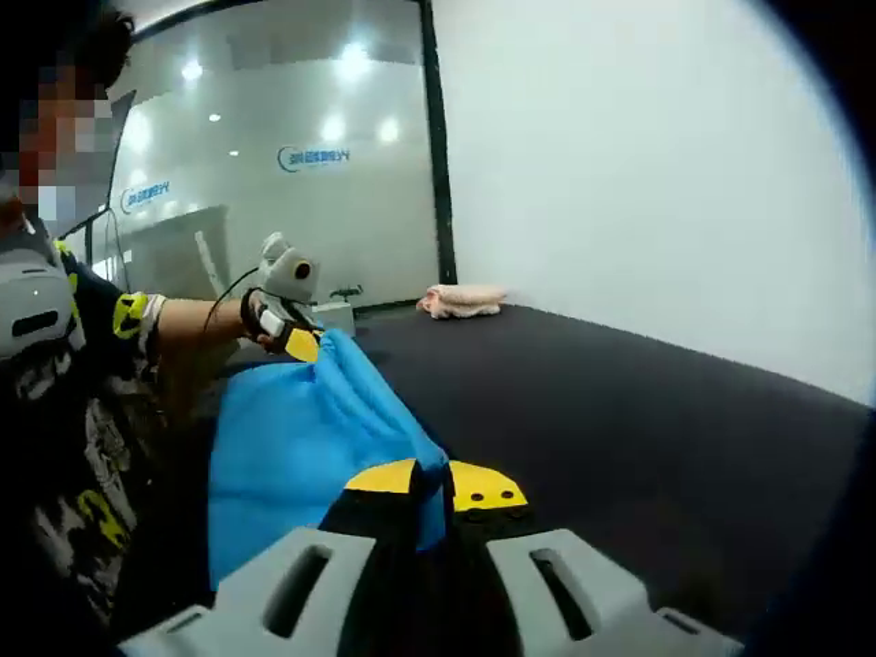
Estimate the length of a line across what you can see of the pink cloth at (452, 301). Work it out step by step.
Physical span ≈ 21.4 cm
Opposite edges: (419, 301), (503, 301)
Span in the image = 503 - 419 = 84 px
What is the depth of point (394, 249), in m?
0.952
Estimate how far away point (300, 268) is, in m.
0.347
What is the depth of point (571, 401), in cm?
25.8
